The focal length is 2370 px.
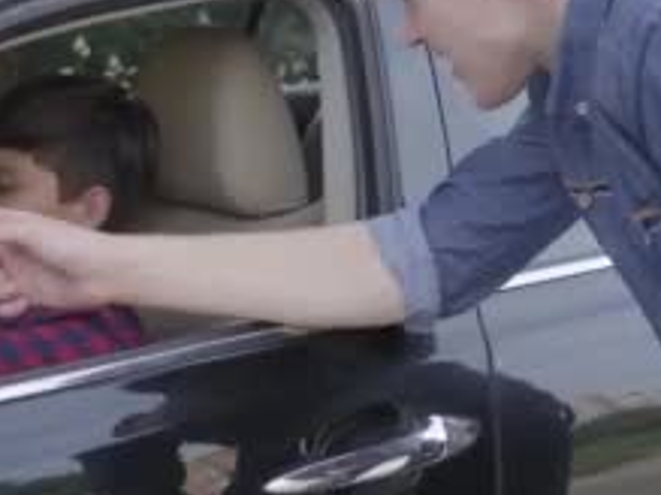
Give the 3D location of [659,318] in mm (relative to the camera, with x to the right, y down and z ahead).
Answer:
(336, 72, 2434)

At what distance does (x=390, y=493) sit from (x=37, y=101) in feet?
2.88

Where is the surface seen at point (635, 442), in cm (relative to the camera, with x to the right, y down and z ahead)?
(40, 25, 311)

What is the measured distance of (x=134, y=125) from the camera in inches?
132

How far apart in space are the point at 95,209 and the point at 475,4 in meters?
1.07

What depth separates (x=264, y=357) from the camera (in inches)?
113

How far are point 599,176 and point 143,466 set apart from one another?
0.63m

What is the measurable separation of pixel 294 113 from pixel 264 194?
0.38 metres

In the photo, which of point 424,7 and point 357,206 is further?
point 357,206

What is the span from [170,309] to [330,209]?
0.34 m

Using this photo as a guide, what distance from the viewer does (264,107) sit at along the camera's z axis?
10.7 feet

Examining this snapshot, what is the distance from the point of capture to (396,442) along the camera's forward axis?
2.86 m

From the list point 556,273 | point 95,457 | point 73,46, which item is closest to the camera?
point 95,457

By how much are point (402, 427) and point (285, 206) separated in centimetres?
51

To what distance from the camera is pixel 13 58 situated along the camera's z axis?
3561 millimetres

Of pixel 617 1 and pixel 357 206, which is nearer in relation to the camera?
pixel 617 1

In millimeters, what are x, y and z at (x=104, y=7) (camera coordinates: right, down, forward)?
(-270, -286, 2811)

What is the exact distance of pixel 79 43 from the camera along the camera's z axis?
3836mm

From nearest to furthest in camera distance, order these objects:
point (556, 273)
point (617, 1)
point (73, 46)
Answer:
point (617, 1), point (556, 273), point (73, 46)

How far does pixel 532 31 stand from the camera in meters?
2.36

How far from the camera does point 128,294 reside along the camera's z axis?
274cm

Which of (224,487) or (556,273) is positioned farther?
(556,273)

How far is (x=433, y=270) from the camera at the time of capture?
9.23 feet
